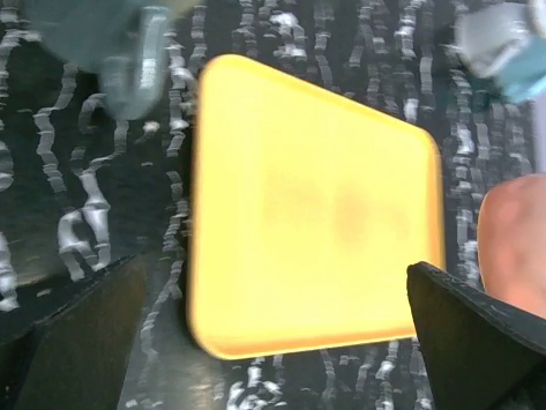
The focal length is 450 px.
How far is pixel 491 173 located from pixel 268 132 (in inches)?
15.98

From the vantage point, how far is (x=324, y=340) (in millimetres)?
377

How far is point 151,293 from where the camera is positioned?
28.7cm

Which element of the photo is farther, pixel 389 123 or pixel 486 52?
pixel 486 52

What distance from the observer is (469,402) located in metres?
0.101

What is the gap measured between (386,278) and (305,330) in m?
0.117

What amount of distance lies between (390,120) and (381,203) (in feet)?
0.297

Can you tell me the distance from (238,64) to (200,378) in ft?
0.758

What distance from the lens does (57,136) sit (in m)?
0.263

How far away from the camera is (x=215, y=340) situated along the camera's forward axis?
309mm

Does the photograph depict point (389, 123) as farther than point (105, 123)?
Yes

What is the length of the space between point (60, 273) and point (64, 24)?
5.35 inches

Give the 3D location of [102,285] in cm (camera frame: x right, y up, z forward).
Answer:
(-4.3, -2.0, 11.3)

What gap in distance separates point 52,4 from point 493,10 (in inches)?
21.79

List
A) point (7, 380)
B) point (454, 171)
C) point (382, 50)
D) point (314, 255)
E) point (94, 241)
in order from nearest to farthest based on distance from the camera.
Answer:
point (7, 380) → point (94, 241) → point (314, 255) → point (382, 50) → point (454, 171)

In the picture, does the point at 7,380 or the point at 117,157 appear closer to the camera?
the point at 7,380

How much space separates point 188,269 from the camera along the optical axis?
1.000 ft

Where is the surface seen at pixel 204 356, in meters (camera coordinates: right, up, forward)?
(-0.047, -0.103, 0.306)

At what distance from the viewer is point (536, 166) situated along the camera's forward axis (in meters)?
0.742

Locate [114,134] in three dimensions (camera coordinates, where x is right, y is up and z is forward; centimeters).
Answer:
(-9.9, 4.4, 28.5)

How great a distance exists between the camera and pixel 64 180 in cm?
26.3

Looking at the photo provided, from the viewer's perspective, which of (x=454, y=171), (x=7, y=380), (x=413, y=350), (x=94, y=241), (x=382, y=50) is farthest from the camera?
(x=454, y=171)

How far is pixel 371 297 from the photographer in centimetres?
42.1
